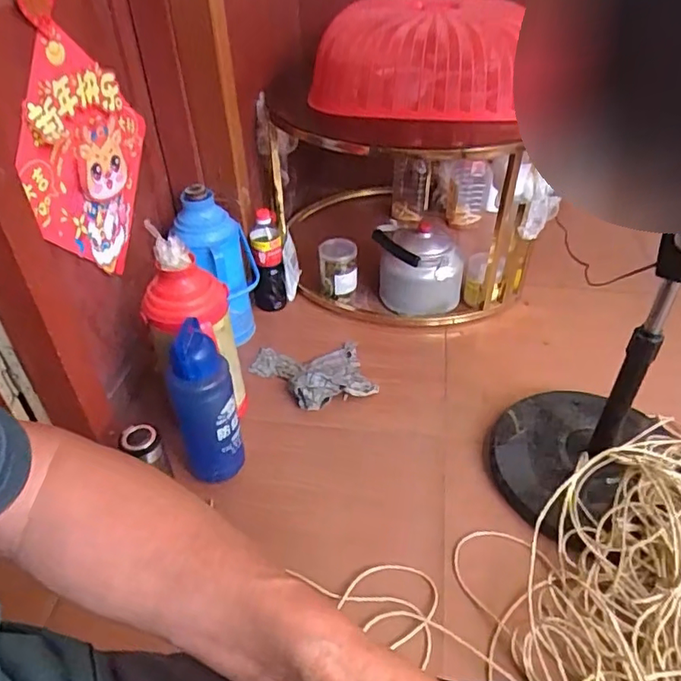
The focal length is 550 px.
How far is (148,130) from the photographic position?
1047 mm

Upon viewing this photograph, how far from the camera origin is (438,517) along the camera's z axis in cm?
94.4

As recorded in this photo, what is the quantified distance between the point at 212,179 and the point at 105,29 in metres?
0.32

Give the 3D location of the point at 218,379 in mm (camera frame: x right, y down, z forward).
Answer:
(-196, 63, 882)

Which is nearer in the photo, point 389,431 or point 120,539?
point 120,539

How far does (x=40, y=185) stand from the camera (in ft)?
2.62

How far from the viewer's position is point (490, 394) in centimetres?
115.6

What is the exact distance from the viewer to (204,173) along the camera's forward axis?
1156 millimetres

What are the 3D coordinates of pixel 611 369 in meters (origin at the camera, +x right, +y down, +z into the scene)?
(0.546, 0.059, 1.104)

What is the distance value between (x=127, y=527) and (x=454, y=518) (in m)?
0.72

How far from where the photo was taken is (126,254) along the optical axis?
1.04 meters

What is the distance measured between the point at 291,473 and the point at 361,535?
0.19 m

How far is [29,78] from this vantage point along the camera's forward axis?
0.74 meters

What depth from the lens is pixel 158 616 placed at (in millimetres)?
313

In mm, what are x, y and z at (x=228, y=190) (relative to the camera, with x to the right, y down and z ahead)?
(-241, -322, 1177)

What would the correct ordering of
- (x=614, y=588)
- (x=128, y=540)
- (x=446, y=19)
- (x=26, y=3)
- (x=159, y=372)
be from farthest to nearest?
(x=159, y=372)
(x=446, y=19)
(x=614, y=588)
(x=26, y=3)
(x=128, y=540)

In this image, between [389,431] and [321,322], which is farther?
[321,322]

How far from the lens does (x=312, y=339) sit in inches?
52.51

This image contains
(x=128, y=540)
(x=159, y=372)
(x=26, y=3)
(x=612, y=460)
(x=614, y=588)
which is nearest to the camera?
(x=128, y=540)

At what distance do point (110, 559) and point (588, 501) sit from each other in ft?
3.01

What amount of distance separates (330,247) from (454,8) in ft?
1.80

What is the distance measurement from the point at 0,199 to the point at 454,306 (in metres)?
0.97

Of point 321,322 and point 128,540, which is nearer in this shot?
point 128,540
